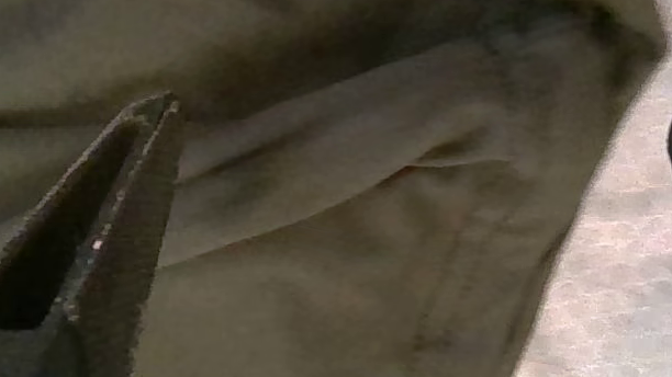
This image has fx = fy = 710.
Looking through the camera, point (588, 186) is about 16.8cm away.
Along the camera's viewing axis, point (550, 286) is 18.6cm out.
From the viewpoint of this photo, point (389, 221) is 17.3cm away.
